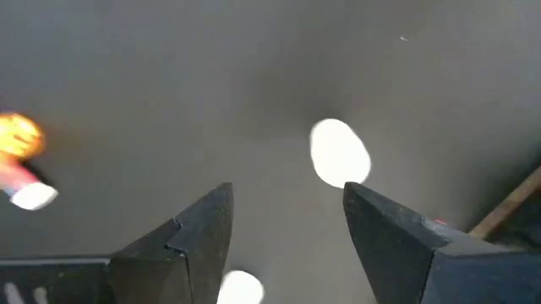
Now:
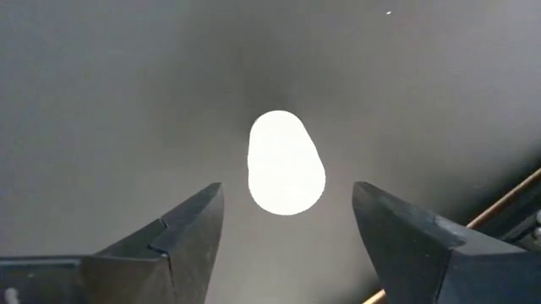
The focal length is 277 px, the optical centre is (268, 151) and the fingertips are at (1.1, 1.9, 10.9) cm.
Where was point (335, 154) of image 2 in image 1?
[380, 147]
